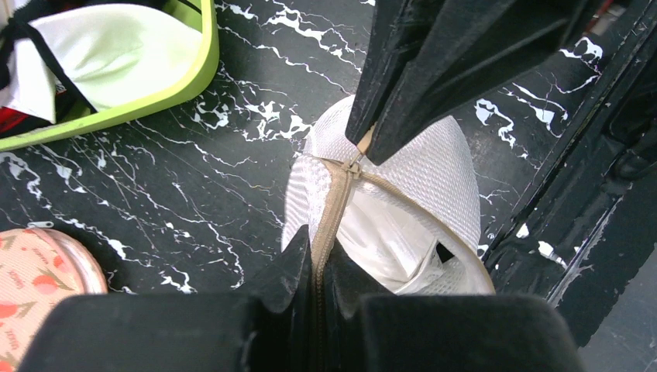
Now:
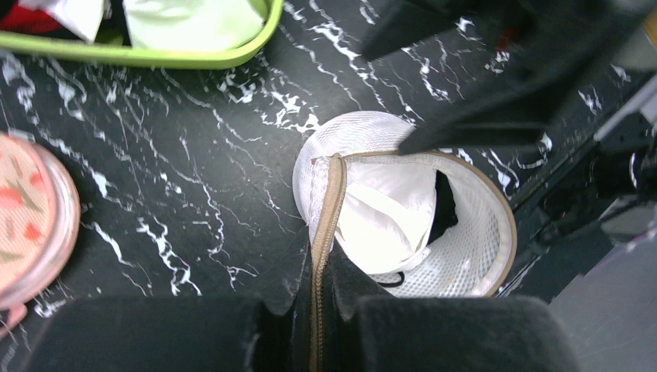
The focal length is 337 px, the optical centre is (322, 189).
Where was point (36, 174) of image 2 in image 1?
[56, 257]
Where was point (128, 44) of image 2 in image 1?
[94, 109]
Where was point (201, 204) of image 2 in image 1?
[212, 242]
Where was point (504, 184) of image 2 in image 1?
[547, 121]
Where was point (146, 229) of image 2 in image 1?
[169, 280]
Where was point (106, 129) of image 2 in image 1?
[106, 194]
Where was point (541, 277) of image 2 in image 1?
[630, 223]
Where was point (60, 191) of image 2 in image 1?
[82, 266]
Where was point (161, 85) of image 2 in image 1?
[140, 136]
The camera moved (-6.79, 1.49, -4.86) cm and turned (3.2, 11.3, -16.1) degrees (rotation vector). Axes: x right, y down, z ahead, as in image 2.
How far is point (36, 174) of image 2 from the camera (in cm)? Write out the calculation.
Same point in image 1: (56, 257)
Lens distortion: small
Corrected for the turn = (56, 257) rotated by (-3.2, -11.3, 16.1) degrees = (-90, 189)
Parallax in x = -90 − 36 = -126 px
Pixels from centre = -90 − 322 = -412 px
Depth = (focal length × move right − pixels from centre × move ahead) ÷ parallax = (337 × (-6.79) − (-412) × (-4.86)) ÷ (-126) = (-2288.23 − 2002.32) ÷ (-126) = -4290.55 ÷ (-126) = 34.1 cm
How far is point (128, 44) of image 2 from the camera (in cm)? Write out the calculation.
Same point in image 1: (94, 109)
Lens distortion: small
Corrected for the turn = (94, 109) rotated by (-3.2, -11.3, 16.1) degrees = (23, 38)
Parallax in x = 23 − 128 = -105 px
Pixels from centre = 23 − 322 = -299 px
Depth = (focal length × move right − pixels from centre × move ahead) ÷ parallax = (337 × (-6.79) − (-299) × (-4.86)) ÷ (-105) = (-2288.23 − 1453.14) ÷ (-105) = -3741.37 ÷ (-105) = 35.6 cm
